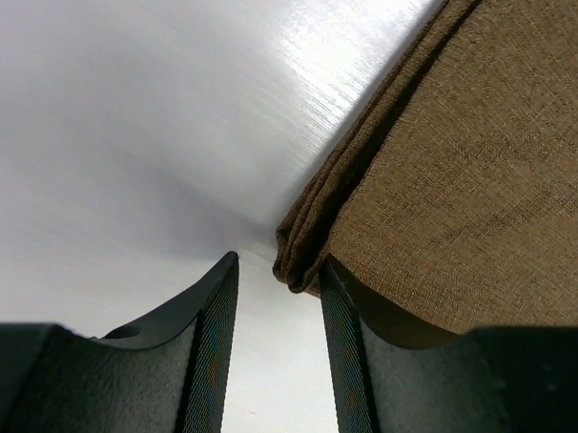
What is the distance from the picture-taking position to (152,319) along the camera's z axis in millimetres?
82

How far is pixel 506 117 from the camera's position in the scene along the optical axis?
0.457ft

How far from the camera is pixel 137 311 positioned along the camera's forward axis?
16.3 centimetres

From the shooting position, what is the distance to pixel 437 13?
0.400ft

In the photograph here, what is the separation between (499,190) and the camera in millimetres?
152

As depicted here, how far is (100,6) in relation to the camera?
0.366ft

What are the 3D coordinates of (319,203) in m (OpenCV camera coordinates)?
(0.011, -0.005, 0.142)

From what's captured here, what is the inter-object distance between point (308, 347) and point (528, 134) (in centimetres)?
13.3

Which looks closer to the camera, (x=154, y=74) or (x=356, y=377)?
(x=356, y=377)

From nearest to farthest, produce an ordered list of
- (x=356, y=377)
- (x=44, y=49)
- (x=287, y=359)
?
(x=356, y=377) < (x=44, y=49) < (x=287, y=359)

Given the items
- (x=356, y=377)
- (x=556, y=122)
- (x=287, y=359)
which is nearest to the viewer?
(x=356, y=377)

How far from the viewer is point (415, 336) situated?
7.0 centimetres

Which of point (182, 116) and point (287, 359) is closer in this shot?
point (182, 116)

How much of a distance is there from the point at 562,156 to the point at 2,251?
8.82 inches

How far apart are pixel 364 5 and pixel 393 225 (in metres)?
0.08

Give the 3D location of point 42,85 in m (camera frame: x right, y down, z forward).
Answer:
(-0.080, -0.042, 0.119)

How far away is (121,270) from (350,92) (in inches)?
4.46

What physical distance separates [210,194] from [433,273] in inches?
4.06

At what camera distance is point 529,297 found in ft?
0.59

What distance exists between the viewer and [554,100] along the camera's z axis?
0.14 metres

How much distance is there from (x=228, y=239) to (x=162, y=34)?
77mm

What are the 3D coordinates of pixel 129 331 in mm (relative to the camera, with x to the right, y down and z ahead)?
(-31, 23, 73)

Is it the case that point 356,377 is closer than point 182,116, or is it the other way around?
point 356,377
